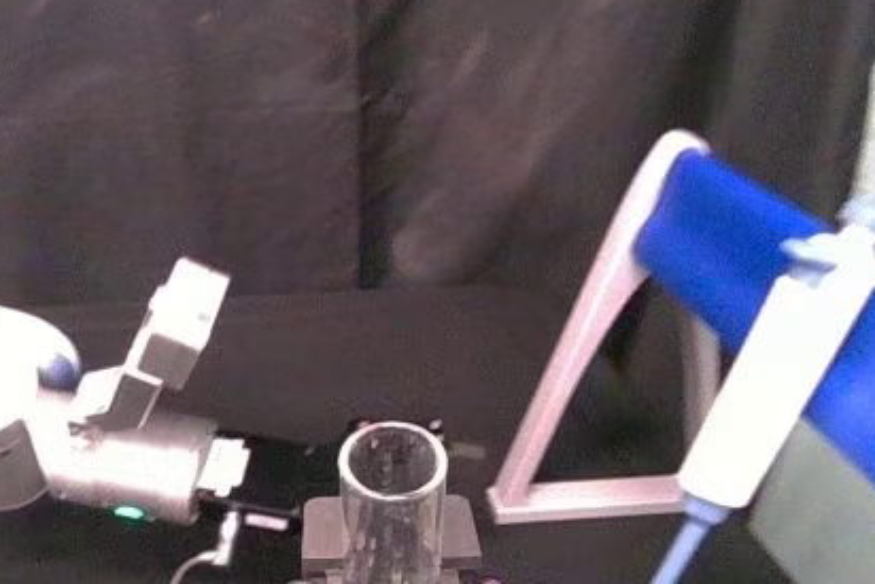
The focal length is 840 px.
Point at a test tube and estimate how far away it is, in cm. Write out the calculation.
Location: (393, 464)
Endpoints: (345, 557), (440, 557)
Span in the image = 440 − 345 = 95 px
Actual span ≈ 1.8 cm
Distance from the camera = focal length × actual span / span in the image = 840 × 1.8 / 95 = 15.9 cm
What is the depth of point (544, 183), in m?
0.845
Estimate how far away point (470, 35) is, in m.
0.778
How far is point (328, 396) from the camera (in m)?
0.719
